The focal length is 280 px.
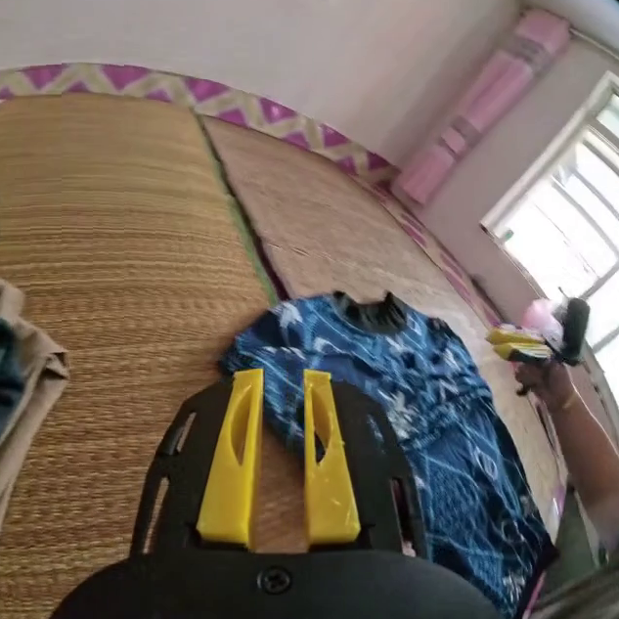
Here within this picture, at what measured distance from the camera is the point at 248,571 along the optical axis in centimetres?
3.7

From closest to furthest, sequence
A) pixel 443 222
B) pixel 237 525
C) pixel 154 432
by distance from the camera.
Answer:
1. pixel 237 525
2. pixel 154 432
3. pixel 443 222

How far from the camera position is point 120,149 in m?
0.507

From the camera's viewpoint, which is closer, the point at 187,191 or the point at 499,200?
the point at 187,191

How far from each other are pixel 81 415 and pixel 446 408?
1.649ft

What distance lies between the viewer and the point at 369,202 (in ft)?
4.251

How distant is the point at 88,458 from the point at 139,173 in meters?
0.522

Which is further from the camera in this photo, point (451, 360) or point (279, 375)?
point (451, 360)

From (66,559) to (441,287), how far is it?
1.121m

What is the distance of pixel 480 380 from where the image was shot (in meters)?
0.558

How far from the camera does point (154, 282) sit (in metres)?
0.286

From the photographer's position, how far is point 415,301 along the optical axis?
708mm

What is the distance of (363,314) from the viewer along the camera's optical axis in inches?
18.85

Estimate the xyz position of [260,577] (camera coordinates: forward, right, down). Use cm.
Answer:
(3.6, -0.9, 5.1)

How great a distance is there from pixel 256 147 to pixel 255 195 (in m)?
0.570

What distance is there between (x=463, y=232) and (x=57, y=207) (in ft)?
6.430

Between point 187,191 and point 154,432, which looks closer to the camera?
point 154,432

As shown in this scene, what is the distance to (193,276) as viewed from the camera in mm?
325

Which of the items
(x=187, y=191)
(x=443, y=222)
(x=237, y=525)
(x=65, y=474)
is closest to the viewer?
(x=237, y=525)

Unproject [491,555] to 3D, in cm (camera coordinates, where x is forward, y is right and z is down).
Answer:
(26.8, 30.7, 36.0)

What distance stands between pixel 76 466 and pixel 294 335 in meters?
0.256

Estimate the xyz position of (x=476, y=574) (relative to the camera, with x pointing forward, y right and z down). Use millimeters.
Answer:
(225, 249, 341)

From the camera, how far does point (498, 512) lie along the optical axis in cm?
33.3
